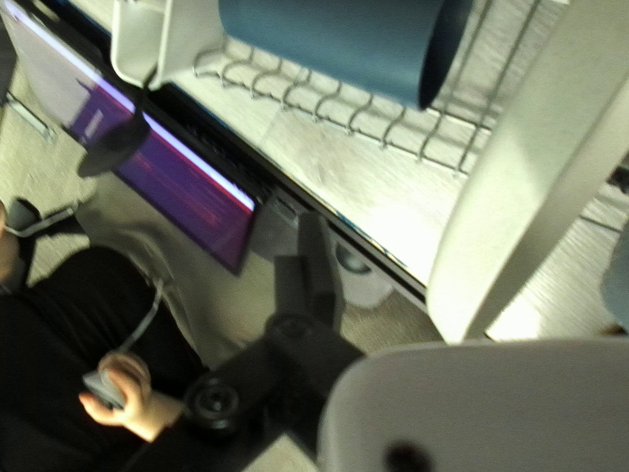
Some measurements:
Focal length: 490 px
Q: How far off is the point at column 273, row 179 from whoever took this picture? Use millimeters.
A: 464 millimeters.
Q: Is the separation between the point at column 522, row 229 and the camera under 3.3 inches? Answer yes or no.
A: No.
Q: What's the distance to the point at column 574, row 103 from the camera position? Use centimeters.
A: 13.8 centimeters.
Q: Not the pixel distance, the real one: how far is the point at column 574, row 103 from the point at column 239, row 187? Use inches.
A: 13.8 inches.
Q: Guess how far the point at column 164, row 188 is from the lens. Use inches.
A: 22.8 inches.
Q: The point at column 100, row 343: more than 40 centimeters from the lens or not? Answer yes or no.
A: Yes.
